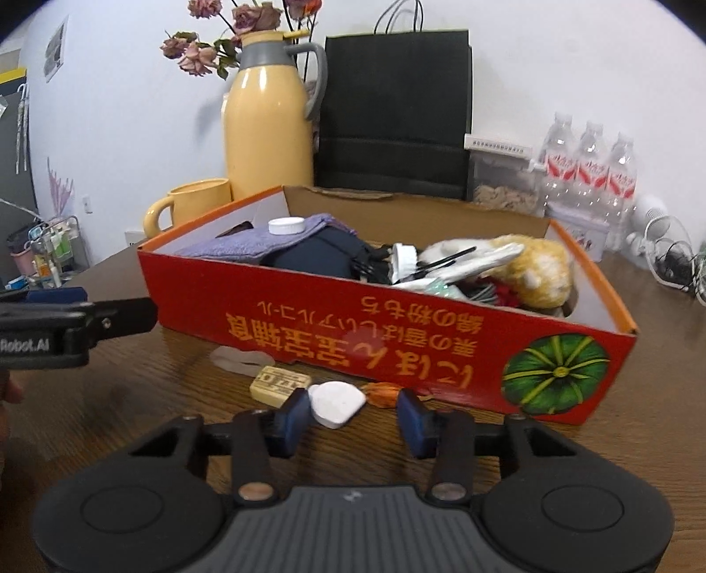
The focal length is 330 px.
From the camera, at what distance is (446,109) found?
16.09 inches

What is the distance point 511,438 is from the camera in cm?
7.5

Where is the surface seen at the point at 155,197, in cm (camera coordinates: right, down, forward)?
(-66.6, -40.5, 90.7)

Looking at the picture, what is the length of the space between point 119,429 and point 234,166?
406 millimetres

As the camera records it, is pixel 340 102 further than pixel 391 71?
Yes

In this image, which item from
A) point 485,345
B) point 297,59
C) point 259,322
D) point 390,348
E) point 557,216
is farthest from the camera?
point 297,59

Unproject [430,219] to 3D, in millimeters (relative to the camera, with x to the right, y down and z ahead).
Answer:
(86, -110, 349)

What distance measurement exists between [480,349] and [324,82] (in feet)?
1.41

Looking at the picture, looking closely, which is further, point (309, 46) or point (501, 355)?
point (309, 46)

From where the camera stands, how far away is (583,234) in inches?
15.56

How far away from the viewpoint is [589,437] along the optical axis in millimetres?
152

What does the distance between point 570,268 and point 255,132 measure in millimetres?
424

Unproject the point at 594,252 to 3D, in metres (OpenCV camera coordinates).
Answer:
(0.372, -0.101, 0.401)

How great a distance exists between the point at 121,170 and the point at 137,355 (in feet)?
3.80

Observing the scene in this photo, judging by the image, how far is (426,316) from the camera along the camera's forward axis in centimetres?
15.3

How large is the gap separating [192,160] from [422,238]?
77.2 cm

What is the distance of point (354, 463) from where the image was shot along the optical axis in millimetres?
151

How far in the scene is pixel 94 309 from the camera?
11.1 cm

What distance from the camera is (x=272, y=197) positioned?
365 mm

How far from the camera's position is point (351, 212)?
0.38 metres

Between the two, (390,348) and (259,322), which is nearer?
(390,348)

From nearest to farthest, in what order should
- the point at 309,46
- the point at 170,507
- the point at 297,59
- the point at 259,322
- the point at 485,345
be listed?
1. the point at 170,507
2. the point at 485,345
3. the point at 259,322
4. the point at 309,46
5. the point at 297,59

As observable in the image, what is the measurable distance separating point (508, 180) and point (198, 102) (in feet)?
2.62
